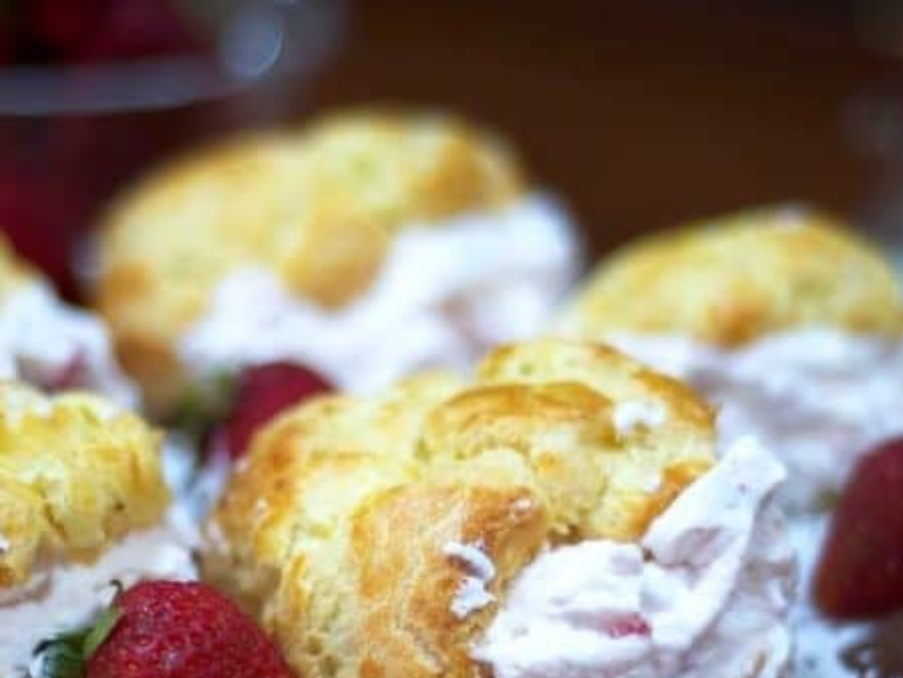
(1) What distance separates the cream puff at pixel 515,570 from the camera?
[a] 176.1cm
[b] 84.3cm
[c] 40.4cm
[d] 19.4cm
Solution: c
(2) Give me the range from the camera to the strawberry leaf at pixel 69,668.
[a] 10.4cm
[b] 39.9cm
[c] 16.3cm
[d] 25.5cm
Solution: b
